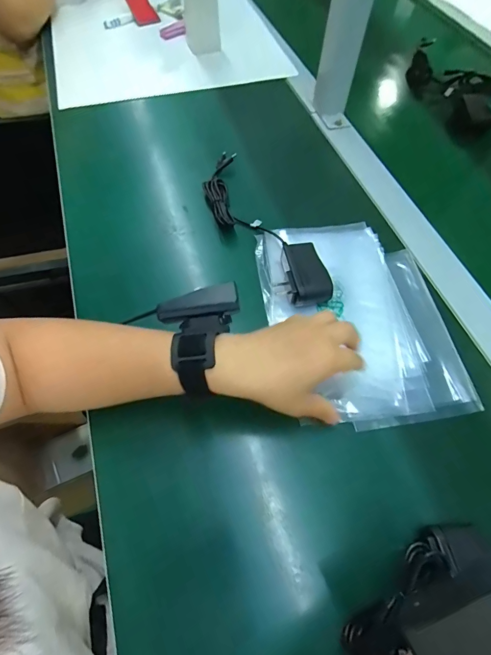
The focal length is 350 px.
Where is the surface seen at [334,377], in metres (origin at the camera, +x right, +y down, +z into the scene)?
(0.089, 0.050, 0.349)

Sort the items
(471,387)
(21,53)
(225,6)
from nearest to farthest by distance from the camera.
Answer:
(471,387)
(225,6)
(21,53)

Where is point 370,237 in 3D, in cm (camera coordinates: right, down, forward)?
(15.6, -11.2, 43.4)

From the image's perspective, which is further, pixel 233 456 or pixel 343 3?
pixel 343 3

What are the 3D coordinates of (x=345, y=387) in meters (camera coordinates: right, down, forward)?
(0.100, 0.060, 0.347)

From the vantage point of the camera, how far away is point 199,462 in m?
0.377

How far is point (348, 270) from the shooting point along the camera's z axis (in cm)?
41.2

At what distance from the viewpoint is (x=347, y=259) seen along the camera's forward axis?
1.374ft

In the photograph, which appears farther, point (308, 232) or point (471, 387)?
point (308, 232)

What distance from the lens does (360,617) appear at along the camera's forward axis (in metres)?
0.258

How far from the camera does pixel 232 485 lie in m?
0.371

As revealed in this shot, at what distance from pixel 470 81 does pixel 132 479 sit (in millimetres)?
849

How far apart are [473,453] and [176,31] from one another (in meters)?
0.849

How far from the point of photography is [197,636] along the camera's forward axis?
30.1cm

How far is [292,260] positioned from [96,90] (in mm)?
733

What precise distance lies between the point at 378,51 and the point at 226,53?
0.820 meters

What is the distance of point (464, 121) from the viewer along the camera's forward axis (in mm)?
602

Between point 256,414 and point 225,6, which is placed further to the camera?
point 225,6

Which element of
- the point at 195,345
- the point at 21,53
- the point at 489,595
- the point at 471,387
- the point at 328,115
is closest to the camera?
the point at 489,595

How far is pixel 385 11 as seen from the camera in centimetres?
109.7

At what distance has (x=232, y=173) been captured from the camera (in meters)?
0.508

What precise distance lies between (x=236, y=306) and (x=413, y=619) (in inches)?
8.78

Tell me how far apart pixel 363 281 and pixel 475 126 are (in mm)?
431
